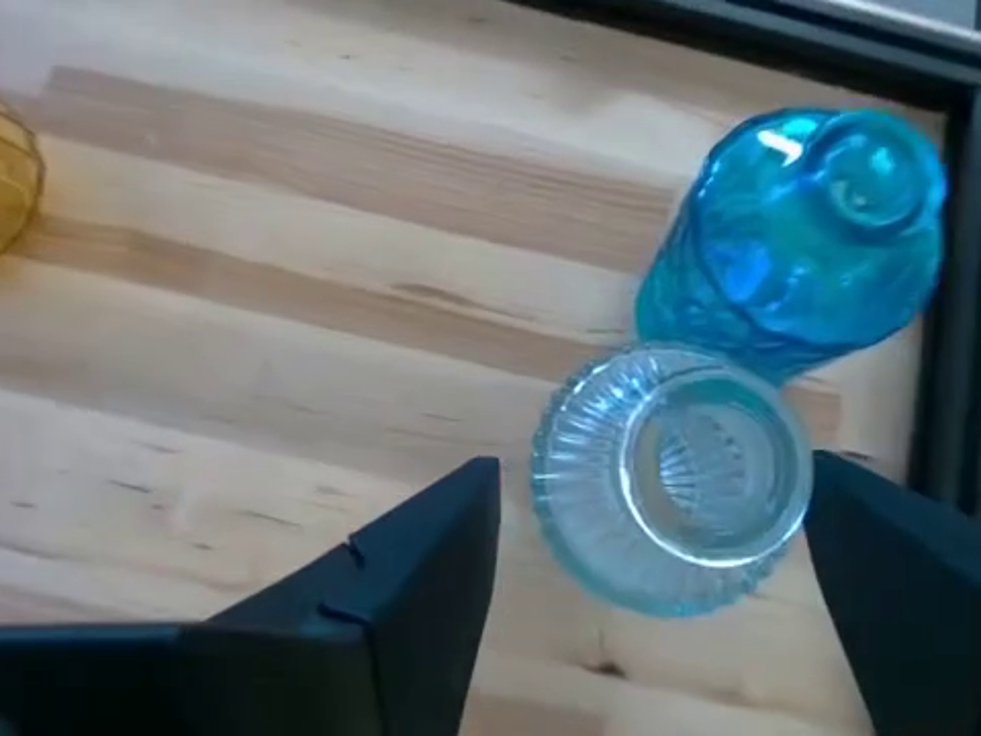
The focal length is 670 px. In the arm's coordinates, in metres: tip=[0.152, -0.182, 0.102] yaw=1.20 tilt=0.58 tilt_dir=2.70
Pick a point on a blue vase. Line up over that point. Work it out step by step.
Blue vase: at (798, 258)
Where the gripper would land: (606, 498)
Error right in the image ~ 0.039 m
Error up in the image ~ 0.052 m
Image right, in the arm's axes = (cos(yaw), sin(yaw)) = (cos(1.20), sin(1.20)) = (0.362, 0.932)
Image up, in the arm's axes = (-sin(yaw), cos(yaw)) = (-0.932, 0.362)
Move = error right * image right + error up * image up = 0.039 * (0.362, 0.932) + 0.052 * (-0.932, 0.362) = (-0.034, 0.055) m
Target = tip + move = (0.152, -0.182) + (-0.034, 0.055) = (0.118, -0.127) m
Distance to move = sqrt((-0.034)**2 + 0.055**2) = 0.065 m
Lined up before moving (within 0.02 m)? 0.065 >= 0.02, so no
